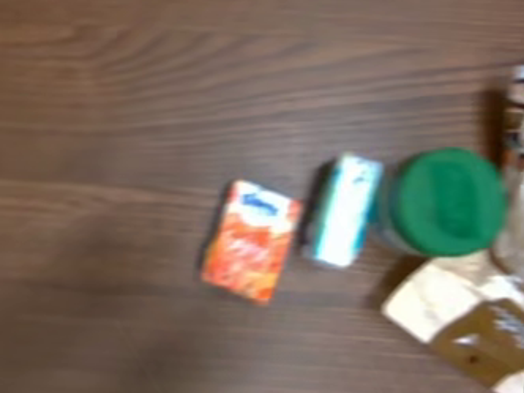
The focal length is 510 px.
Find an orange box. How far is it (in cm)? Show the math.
Location: (247, 251)
Endpoints: (233, 291), (269, 192)
Size in the image = sqrt((269 - 233)**2 + (291 - 192)**2) = 105 px
Physical size ~ 7.2 cm
Distance from the camera = focal length * physical size / size in the image = 510 * 7.2 / 105 = 35.0 cm
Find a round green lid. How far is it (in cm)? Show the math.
Location: (447, 193)
Endpoints: (390, 202), (505, 202)
Size in the image = 505 - 390 = 115 px
Physical size ~ 6.8 cm
Distance from the camera = focal length * physical size / size in the image = 510 * 6.8 / 115 = 30.2 cm
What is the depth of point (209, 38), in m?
0.40
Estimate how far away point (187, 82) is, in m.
0.39
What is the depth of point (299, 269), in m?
0.38
